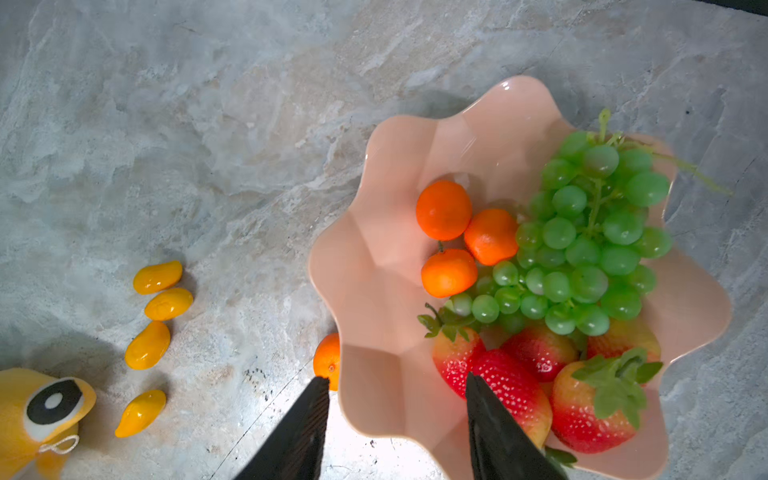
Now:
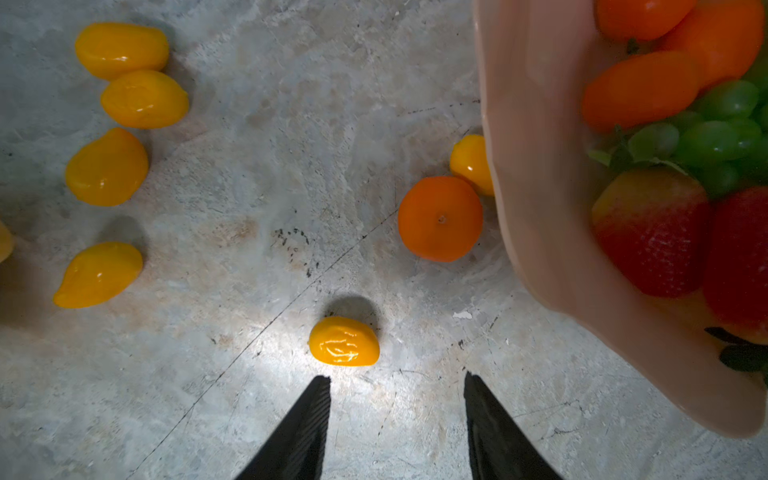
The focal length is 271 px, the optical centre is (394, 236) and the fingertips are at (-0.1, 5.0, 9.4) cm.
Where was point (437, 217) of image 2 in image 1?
[329, 367]
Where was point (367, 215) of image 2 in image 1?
[301, 355]
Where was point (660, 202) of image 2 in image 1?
[456, 352]
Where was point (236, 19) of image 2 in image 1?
[219, 244]
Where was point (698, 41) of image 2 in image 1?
[474, 240]
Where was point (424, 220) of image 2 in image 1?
[323, 368]
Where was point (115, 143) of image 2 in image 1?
[152, 330]
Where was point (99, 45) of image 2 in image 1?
[146, 279]
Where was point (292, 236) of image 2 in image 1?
[255, 373]
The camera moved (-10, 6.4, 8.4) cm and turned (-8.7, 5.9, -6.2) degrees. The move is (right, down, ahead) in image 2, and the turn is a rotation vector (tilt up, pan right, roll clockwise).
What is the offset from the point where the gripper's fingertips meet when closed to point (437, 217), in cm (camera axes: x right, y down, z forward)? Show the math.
In image 1: (329, 367)
Lens distortion: small
Without the rotation = (329, 367) rotated by (8.7, -5.9, 6.2) degrees = (292, 314)
Disparity in x = 292 - 437 = -145 px
Pixels from centre = 292 - 394 = -102 px
Depth = (focal length * move right - pixels from centre * move ahead) / disparity = (271 * (-10) - (-102) * 8.4) / (-145) = (-2710 - (-856.8)) / (-145) = -1853.2 / (-145) = 12.8 cm
Right of the camera = (x - centre x) * depth / focal length = (437 - 394) * 12.8 / 271 = 2.0 cm
Down from the camera = (y - centre y) * depth / focal length = (217 - 236) * 12.8 / 271 = -0.9 cm
From the fingertips = (right, down, depth) - fingertips = (2.0, -0.9, 12.8) - (-0.1, 5.0, 9.4) = (2.1, -5.9, 3.4) cm
Between the fingers? no
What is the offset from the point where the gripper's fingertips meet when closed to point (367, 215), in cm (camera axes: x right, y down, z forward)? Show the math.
In image 1: (301, 355)
Lens distortion: small
Without the rotation = (301, 355) rotated by (8.7, -5.9, 6.2) degrees = (264, 301)
Disparity in x = 264 - 367 = -103 px
Pixels from centre = 264 - 394 = -130 px
Depth = (focal length * move right - pixels from centre * move ahead) / disparity = (271 * (-10) - (-130) * 8.4) / (-103) = (-2710 - (-1092)) / (-103) = -1618 / (-103) = 15.7 cm
Right of the camera = (x - centre x) * depth / focal length = (367 - 394) * 15.7 / 271 = -1.6 cm
Down from the camera = (y - centre y) * depth / focal length = (215 - 236) * 15.7 / 271 = -1.2 cm
From the fingertips = (right, down, depth) - fingertips = (-1.6, -1.2, 15.7) - (-0.1, 5.0, 9.4) = (-1.5, -6.2, 6.3) cm
Between the fingers? no
